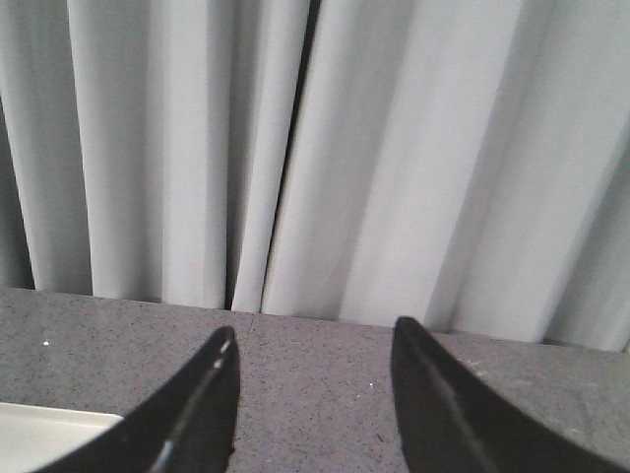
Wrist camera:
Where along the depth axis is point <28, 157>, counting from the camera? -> 610 millimeters
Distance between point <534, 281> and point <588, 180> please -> 155 millimeters
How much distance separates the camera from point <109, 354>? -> 596 millimeters
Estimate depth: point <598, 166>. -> 586 millimeters
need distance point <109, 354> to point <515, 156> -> 560 millimeters
